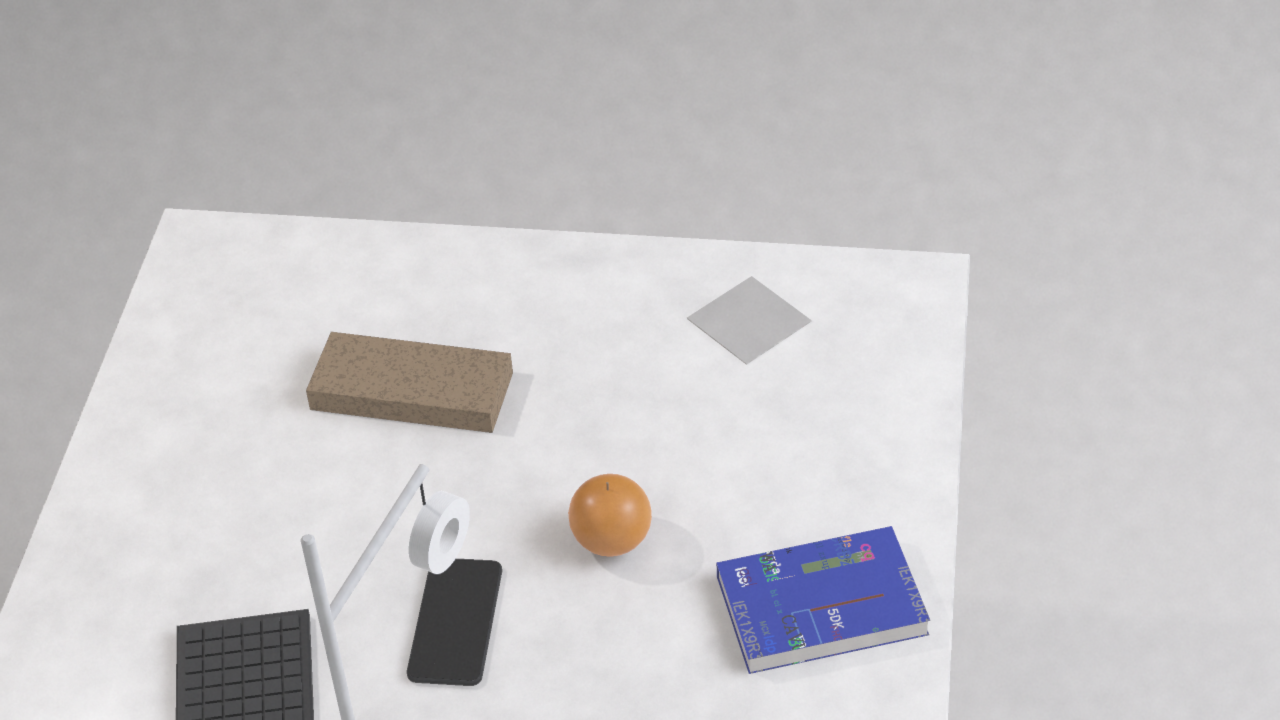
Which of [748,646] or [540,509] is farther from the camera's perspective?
[540,509]

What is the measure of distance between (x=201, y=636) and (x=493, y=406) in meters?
0.398

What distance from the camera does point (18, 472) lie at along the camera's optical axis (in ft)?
12.199

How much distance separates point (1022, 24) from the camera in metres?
4.415

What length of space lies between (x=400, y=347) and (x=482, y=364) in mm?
95

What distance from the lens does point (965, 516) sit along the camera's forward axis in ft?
11.708

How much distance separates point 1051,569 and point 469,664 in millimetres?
1463

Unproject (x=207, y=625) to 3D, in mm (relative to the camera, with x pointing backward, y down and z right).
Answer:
(-2292, 261, -425)

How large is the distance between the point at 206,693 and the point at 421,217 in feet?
6.430

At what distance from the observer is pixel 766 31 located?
4434mm

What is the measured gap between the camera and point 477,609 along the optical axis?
90.49 inches

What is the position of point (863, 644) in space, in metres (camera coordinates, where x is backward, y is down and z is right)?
(-2.251, 0.275, 0.216)

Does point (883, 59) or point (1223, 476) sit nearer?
point (1223, 476)

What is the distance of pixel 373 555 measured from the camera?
185.5 centimetres

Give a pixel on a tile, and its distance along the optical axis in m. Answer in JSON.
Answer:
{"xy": [749, 320], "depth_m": 2.575}

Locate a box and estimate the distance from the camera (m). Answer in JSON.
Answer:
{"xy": [410, 382], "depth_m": 2.488}

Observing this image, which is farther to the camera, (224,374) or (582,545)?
(224,374)

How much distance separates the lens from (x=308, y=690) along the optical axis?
2.231m

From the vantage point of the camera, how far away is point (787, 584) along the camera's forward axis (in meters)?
2.284
